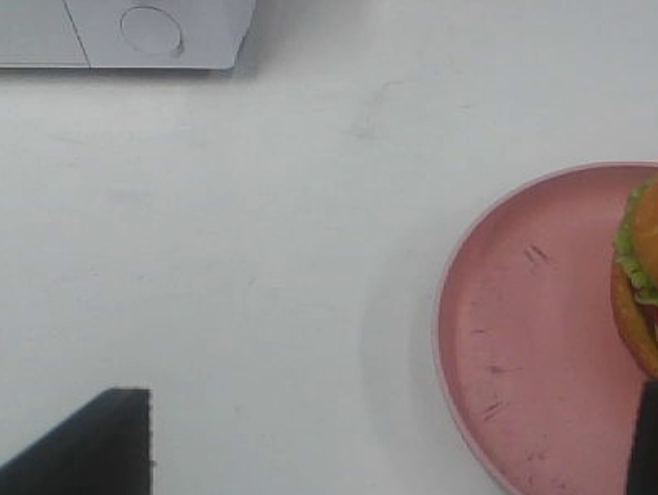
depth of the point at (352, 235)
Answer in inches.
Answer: I'd estimate 18 in.
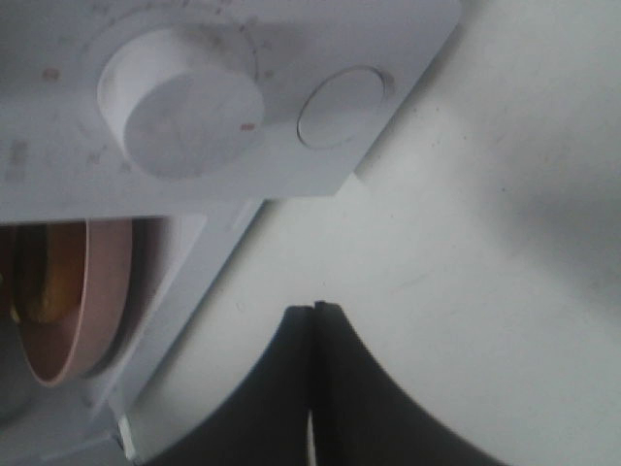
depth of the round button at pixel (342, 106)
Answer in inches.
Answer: I'd estimate 7 in.
